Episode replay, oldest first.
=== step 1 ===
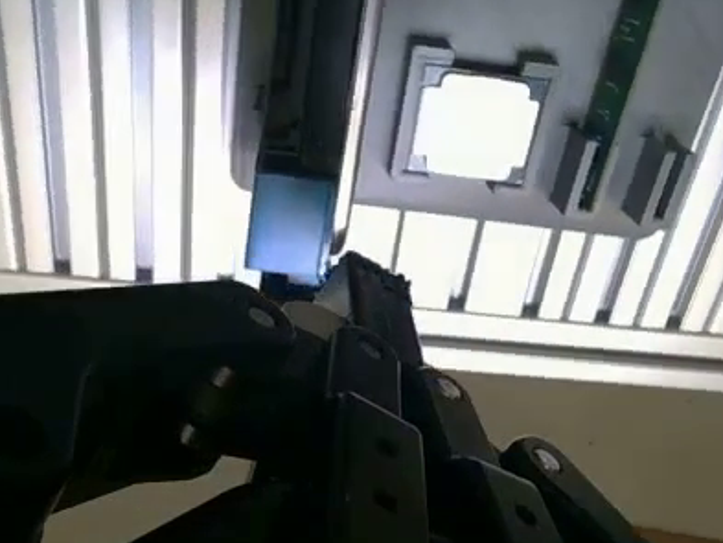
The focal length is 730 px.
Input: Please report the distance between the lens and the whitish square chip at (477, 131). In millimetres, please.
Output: 313 millimeters
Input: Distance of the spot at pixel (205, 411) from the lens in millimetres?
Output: 104 millimeters
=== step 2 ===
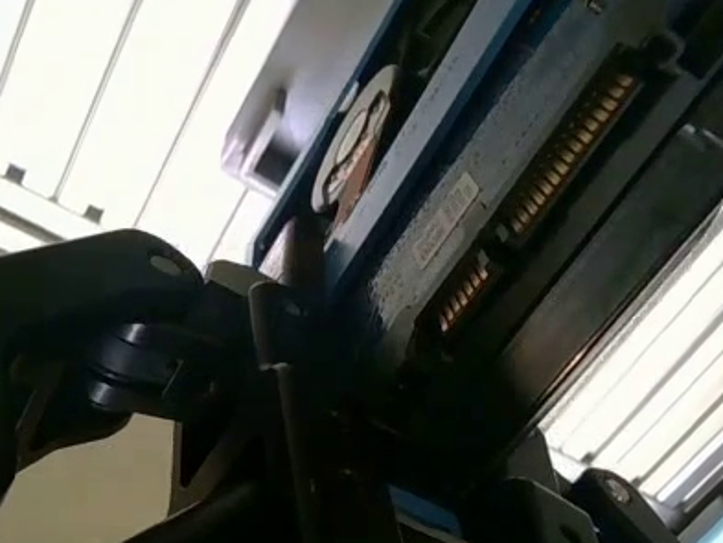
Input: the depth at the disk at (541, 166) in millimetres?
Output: 104 millimeters
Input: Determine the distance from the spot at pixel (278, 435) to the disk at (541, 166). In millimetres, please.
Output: 52 millimeters
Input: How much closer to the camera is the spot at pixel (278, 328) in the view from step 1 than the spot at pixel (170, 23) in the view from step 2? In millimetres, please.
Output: 209 millimeters
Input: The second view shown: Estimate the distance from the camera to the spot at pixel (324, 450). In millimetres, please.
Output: 87 millimeters
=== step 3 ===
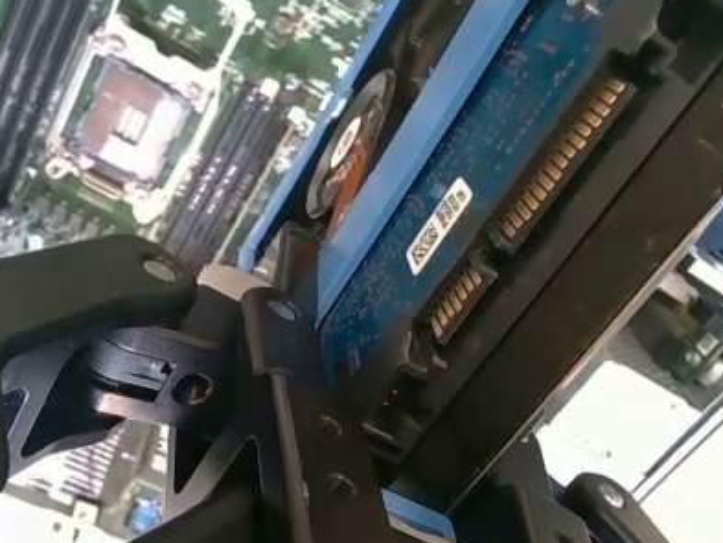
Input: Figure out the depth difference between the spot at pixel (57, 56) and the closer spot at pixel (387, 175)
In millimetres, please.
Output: 272 millimeters
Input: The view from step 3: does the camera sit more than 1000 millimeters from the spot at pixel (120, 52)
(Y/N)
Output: N
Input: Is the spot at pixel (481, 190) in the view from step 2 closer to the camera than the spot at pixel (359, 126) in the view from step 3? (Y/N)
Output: Y
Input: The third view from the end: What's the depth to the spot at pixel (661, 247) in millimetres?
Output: 369 millimeters
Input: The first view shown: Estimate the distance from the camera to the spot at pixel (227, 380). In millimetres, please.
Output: 104 millimeters
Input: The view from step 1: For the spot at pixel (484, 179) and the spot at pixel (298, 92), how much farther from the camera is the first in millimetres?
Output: 162 millimeters
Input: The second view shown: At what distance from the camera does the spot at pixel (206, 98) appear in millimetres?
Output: 335 millimeters
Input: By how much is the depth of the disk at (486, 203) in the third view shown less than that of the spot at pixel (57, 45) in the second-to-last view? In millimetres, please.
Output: 218 millimeters
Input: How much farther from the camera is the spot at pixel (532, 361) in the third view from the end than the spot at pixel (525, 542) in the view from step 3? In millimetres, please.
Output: 299 millimeters
